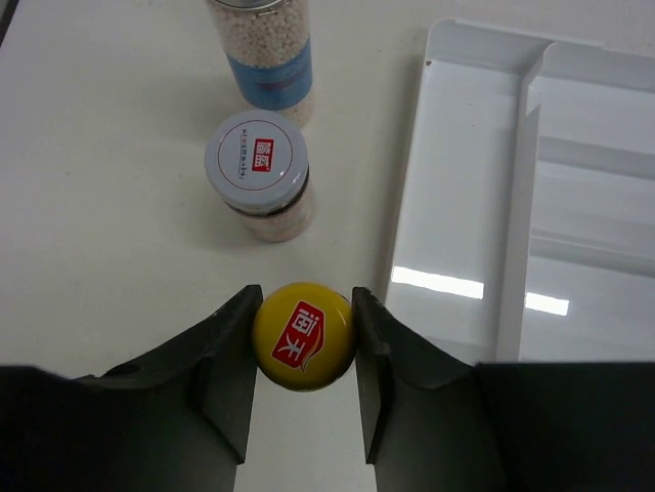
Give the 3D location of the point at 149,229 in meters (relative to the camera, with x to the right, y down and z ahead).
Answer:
(-0.139, -0.018, 0.325)

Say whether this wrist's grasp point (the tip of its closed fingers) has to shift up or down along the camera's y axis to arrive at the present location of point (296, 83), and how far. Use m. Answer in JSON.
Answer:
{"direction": "up", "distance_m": 0.134}

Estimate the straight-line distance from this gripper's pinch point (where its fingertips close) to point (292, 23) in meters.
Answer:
0.167

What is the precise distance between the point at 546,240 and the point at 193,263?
0.918 feet

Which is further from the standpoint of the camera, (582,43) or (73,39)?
(73,39)

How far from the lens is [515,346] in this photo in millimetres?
293

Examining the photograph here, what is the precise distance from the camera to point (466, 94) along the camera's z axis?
0.341m

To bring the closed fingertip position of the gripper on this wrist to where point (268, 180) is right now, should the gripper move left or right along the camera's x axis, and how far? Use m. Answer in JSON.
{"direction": "left", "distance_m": 0.025}

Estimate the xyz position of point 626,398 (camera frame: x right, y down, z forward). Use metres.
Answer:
(0.024, 0.012, 0.031)

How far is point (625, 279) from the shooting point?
308 mm

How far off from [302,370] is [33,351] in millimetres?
293

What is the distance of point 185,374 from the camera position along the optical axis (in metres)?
0.070

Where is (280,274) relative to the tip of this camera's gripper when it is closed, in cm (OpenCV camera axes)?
(-2.6, 0.1, 16.5)

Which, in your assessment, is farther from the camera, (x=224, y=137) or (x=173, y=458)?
(x=224, y=137)

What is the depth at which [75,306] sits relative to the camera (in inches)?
12.33

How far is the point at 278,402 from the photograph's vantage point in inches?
11.64

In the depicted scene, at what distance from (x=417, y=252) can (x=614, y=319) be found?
15.8 centimetres

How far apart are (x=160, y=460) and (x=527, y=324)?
30.3 centimetres

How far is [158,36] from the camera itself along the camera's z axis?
362 millimetres

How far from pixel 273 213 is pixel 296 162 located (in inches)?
1.40

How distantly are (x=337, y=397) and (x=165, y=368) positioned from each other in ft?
0.792

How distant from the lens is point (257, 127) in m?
0.237

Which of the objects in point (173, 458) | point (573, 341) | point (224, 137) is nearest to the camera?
point (173, 458)

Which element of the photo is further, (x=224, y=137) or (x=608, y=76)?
(x=608, y=76)

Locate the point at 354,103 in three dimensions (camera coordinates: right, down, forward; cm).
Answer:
(3.0, -12.8, 34.4)

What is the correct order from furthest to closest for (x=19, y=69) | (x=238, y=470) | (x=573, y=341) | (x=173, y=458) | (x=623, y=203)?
(x=19, y=69) → (x=623, y=203) → (x=573, y=341) → (x=238, y=470) → (x=173, y=458)

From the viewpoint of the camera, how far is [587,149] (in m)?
0.325
